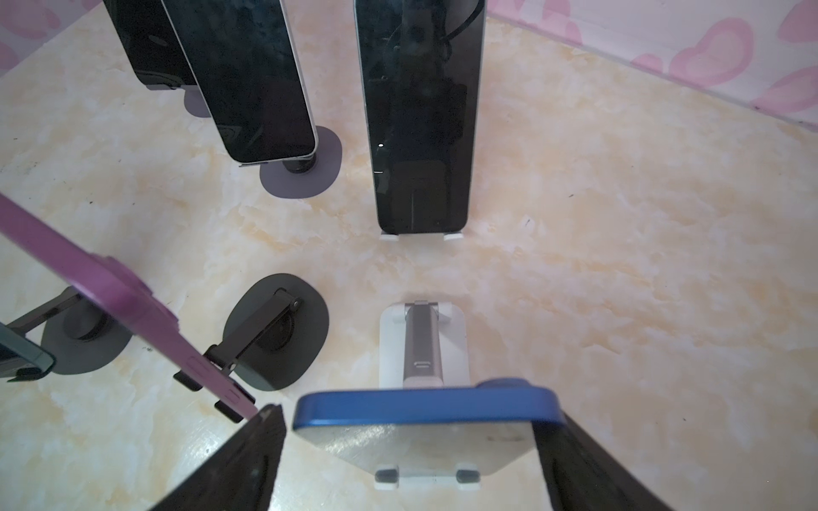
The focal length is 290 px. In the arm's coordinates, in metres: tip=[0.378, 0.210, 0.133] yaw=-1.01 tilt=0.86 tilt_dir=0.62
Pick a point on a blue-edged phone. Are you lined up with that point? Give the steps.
Blue-edged phone: pixel (425, 409)
Going straight down, the gripper lands at: (407, 420)
Gap right in the image ~ 0.006 m
Gap up in the image ~ 0.004 m
Image right, in the arm's axes = (cos(yaw), sin(yaw)) = (cos(-1.01), sin(-1.01)) = (0.532, -0.847)
Image up, in the arm's axes = (-sin(yaw), cos(yaw)) = (0.847, 0.532)
Move = gap right * image right + gap up * image up = 0.006 * (0.532, -0.847) + 0.004 * (0.847, 0.532) = (0.007, -0.003) m
Target = tip + move = (0.378, 0.210) + (0.007, -0.003) = (0.385, 0.207) m
Length of the move = sqrt(0.007**2 + (-0.003)**2) = 0.008 m
Lined up (within 0.02 m)? 0.008 < 0.02, so yes
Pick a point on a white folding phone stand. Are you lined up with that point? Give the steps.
White folding phone stand: pixel (423, 341)
Going straight down, the gripper lands at: (407, 420)
Gap right in the image ~ 0.004 m
Gap up in the image ~ 0.033 m
Image right, in the arm's axes = (cos(yaw), sin(yaw)) = (cos(-1.01), sin(-1.01)) = (0.532, -0.847)
Image up, in the arm's axes = (-sin(yaw), cos(yaw)) = (0.847, 0.532)
Move = gap right * image right + gap up * image up = 0.004 * (0.532, -0.847) + 0.033 * (0.847, 0.532) = (0.030, 0.014) m
Target = tip + move = (0.378, 0.210) + (0.030, 0.014) = (0.408, 0.224) m
Length of the move = sqrt(0.030**2 + 0.014**2) = 0.033 m
Lined up (within 0.02 m)? 0.033 >= 0.02, so no
